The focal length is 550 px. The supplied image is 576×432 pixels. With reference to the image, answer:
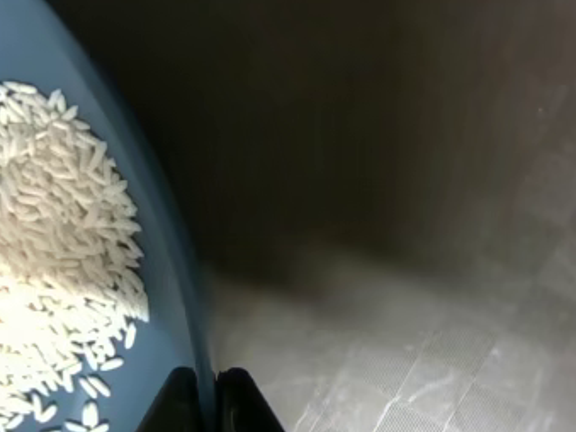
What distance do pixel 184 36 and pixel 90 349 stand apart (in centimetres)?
7.7

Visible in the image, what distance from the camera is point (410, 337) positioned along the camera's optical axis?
0.416 ft

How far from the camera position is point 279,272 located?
5.01 inches

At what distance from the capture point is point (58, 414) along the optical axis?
13.2cm

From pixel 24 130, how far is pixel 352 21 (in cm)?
7.8

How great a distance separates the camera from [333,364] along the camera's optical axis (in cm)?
12.9

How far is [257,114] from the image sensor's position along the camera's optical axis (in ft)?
0.40

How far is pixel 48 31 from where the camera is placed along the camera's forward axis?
0.385 feet

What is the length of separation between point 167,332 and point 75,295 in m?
0.02

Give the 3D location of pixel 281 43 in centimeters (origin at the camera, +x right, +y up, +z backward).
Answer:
(-0.2, 3.7, -12.0)

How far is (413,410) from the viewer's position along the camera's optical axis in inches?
5.08

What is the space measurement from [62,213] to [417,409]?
0.09 meters

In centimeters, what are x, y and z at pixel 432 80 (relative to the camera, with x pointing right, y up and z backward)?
(2.9, 2.8, -11.9)

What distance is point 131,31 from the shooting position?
0.401 feet

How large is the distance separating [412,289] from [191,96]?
6.5cm

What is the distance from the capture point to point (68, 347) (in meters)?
0.13

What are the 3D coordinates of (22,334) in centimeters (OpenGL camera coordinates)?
(-6.5, -2.9, -12.8)

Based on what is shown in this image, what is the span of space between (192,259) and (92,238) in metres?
0.02
